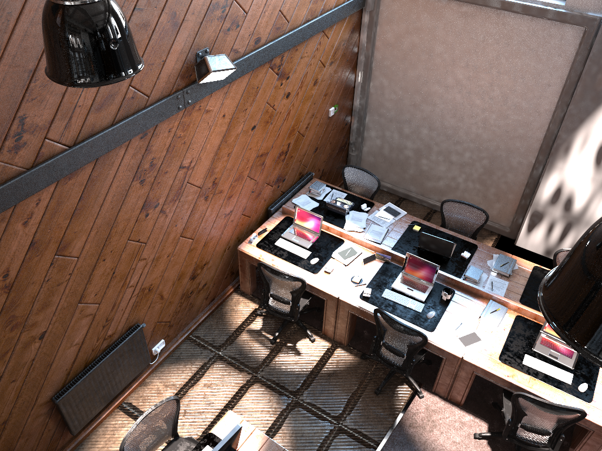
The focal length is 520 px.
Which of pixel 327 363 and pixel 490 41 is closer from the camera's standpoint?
pixel 327 363

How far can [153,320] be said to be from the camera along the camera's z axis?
540 cm

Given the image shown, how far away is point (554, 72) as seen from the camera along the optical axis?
6032 mm

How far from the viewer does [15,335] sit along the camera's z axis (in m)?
3.93

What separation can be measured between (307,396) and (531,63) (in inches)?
181

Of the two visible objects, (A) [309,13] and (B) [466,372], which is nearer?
(B) [466,372]

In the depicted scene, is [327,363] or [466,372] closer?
[466,372]

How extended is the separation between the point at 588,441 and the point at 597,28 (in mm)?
4153

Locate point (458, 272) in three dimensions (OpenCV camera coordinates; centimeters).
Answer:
(178, 53, 588)

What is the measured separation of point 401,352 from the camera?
16.9 feet

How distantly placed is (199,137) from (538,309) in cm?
391

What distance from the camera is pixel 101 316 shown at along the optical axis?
185 inches

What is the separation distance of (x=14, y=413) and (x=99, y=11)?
3.47 metres

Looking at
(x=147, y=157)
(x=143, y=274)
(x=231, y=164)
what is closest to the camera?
(x=147, y=157)

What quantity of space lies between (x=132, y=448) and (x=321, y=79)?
463cm

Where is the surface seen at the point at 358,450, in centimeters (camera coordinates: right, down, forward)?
(56, 218, 504)

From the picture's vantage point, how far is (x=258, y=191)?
6.25 m

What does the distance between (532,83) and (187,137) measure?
418cm

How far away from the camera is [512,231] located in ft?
24.3

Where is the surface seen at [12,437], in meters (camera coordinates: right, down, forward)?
(-2.38, 1.75, 4.30)

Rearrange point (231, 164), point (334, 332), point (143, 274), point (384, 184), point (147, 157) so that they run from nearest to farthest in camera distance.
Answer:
point (147, 157), point (143, 274), point (231, 164), point (334, 332), point (384, 184)

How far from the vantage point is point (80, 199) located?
3979 millimetres

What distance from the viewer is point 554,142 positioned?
6.15 m
